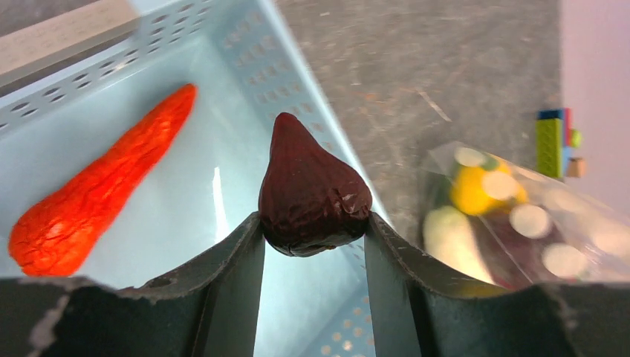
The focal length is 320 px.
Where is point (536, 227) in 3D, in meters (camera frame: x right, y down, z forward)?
(0.199, 0.044, 0.293)

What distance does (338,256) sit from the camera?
0.309m

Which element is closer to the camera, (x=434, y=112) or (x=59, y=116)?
(x=59, y=116)

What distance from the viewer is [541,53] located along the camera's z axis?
1.740 feet

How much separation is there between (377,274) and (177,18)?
165 millimetres

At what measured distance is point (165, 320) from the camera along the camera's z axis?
4.8cm

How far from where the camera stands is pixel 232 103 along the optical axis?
0.247 meters

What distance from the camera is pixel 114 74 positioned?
0.629ft

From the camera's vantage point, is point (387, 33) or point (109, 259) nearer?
point (109, 259)

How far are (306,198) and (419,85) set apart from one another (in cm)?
29.7

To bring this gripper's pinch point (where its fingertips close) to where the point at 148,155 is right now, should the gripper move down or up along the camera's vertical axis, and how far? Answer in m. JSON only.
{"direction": "up", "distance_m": 0.033}

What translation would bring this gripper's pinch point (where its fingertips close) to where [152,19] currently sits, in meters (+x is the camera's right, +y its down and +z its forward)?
(-0.078, -0.095, 0.003)

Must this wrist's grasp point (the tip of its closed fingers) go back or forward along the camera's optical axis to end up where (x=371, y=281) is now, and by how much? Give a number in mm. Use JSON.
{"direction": "back", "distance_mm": 28}

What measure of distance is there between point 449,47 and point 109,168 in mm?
383

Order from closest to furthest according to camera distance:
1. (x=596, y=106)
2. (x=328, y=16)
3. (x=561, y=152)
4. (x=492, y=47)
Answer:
(x=328, y=16)
(x=492, y=47)
(x=561, y=152)
(x=596, y=106)

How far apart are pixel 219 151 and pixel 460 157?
247mm

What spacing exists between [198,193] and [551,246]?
304mm

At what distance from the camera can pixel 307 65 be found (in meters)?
0.287

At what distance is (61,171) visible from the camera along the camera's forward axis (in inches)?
7.55

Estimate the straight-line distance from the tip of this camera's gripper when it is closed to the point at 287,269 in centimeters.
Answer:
14.9

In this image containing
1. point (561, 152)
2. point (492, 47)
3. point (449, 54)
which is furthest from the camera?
point (561, 152)

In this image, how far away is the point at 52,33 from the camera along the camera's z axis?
0.410 ft

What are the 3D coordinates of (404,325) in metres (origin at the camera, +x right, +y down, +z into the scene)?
(0.020, 0.035, 0.076)

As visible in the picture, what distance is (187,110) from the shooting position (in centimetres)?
21.7

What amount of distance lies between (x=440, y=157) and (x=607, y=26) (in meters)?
0.462

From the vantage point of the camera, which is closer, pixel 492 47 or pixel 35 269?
pixel 35 269

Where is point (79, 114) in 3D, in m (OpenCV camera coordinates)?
(-0.148, -0.040, 0.195)
